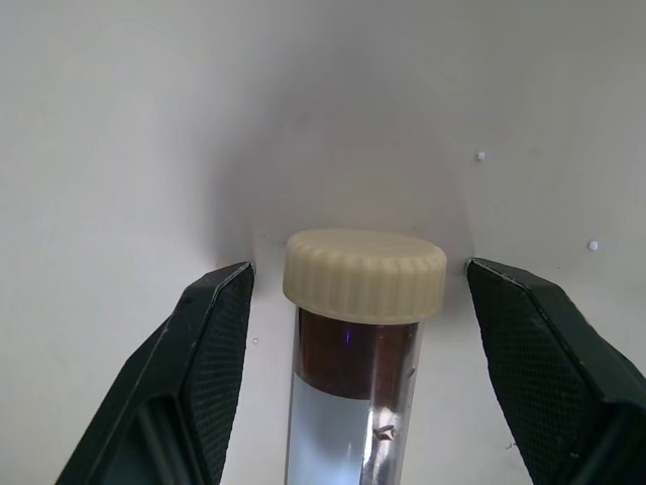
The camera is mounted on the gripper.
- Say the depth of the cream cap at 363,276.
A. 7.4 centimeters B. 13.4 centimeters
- A
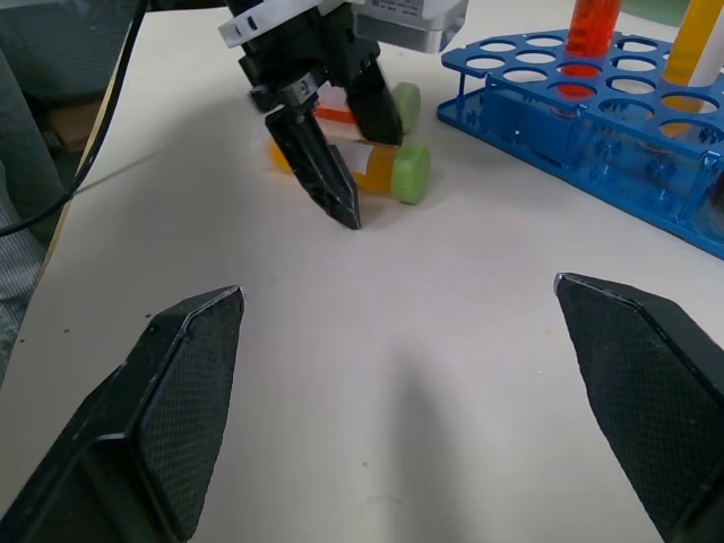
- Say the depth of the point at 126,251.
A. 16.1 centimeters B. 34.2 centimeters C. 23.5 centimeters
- C
